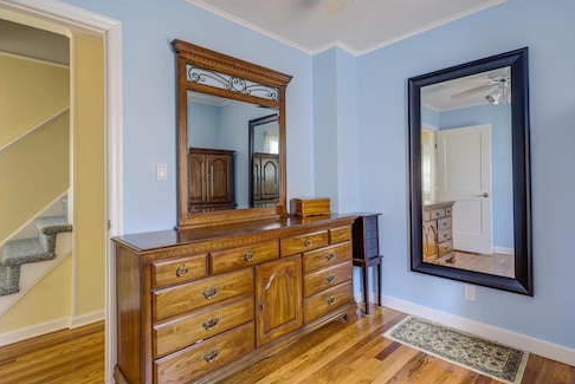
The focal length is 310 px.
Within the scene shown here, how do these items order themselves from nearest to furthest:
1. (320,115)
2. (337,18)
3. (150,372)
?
(150,372) → (337,18) → (320,115)

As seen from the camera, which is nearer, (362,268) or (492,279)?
(492,279)

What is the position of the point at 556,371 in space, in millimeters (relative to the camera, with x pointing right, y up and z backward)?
(1628, -1087, -2035)

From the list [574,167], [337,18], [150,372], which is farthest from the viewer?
[337,18]

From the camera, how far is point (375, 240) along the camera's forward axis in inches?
114

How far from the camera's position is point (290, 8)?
224 cm

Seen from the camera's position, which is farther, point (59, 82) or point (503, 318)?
point (59, 82)

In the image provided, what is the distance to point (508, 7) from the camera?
2.22 metres

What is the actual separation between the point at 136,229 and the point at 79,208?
1.01 metres

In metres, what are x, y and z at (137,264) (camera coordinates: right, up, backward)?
(-0.72, -0.34, -1.47)

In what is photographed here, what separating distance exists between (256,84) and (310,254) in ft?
4.64

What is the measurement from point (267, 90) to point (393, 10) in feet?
3.65

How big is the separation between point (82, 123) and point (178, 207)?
4.20 ft

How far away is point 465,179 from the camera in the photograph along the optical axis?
252cm

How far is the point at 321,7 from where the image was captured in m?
2.24

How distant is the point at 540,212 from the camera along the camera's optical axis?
7.12ft

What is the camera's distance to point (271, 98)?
2.60 meters

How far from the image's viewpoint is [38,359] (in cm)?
203

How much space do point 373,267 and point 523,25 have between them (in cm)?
221

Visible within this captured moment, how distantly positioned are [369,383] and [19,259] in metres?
2.59

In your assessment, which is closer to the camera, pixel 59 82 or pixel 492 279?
pixel 492 279

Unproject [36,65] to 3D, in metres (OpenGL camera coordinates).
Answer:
(-2.59, 1.31, -3.00)

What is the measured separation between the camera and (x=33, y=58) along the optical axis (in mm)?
2968
